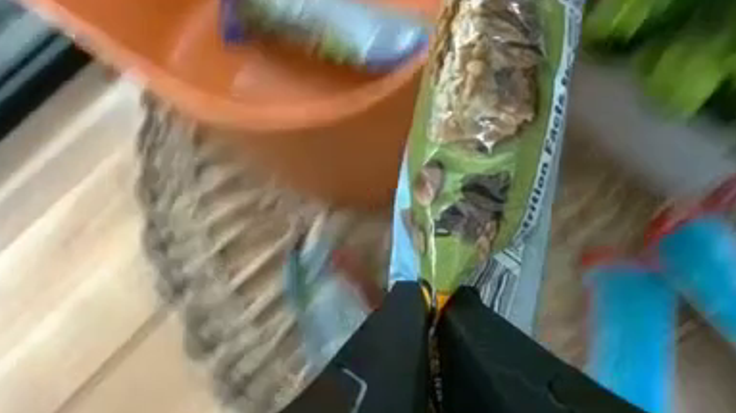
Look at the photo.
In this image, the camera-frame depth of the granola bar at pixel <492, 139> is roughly 4.0 inches.
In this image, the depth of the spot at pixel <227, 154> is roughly 11.9 inches.
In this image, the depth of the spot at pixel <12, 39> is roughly 13.1 inches.
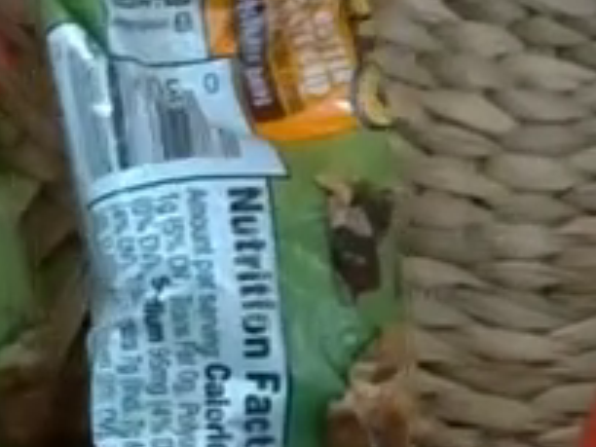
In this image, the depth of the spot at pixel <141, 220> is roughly 3.8 inches.
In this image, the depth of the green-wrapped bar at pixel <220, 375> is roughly 3.7 inches.
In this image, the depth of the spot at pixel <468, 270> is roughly 4.7 inches.
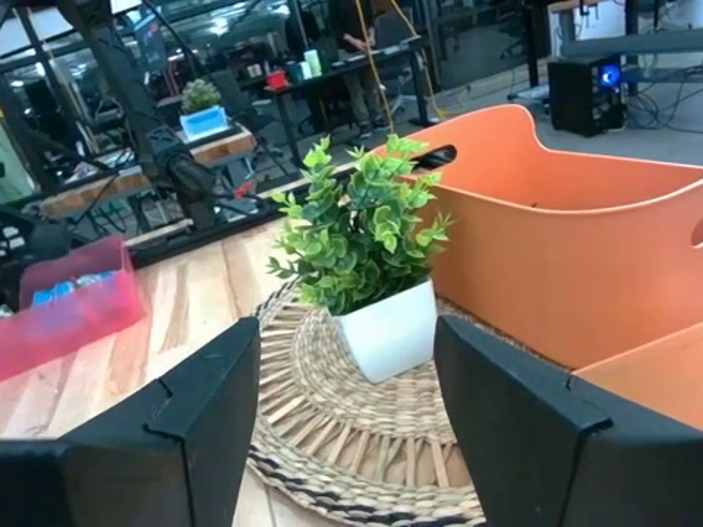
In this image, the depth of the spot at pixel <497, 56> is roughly 204.3 inches.
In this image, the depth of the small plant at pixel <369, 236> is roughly 11.4 inches.
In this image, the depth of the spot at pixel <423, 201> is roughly 11.3 inches.
